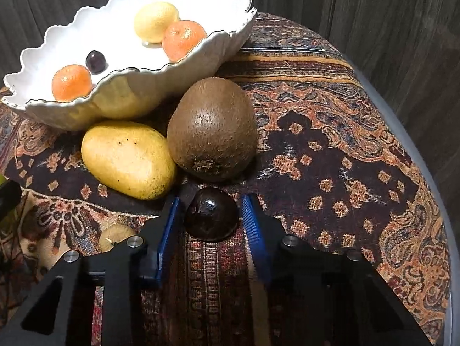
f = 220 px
**Question:** A gripper sweeps horizontally across the image from the right edge to the left edge. Which does it pass first, the dark fruit at pixel x=211, y=219 or the mango?
**Answer:** the dark fruit

**Question:** If this photo were flipped horizontally, left to right, would the dark fruit at pixel x=211, y=219 be on the left or right side of the mango?
**Answer:** left

